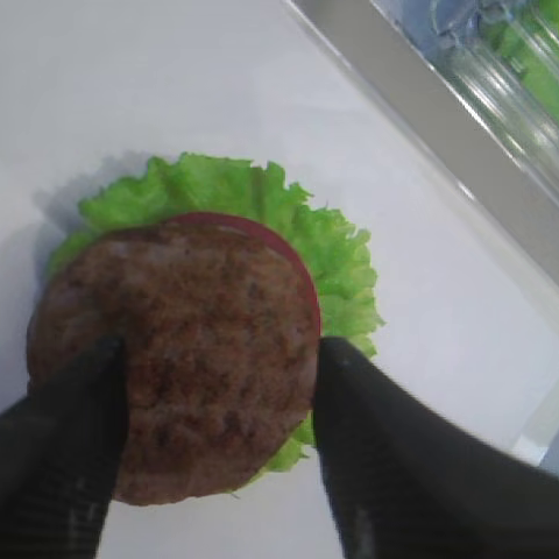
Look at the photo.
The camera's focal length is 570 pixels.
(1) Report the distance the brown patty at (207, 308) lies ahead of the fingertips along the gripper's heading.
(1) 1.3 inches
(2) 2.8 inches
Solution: (1)
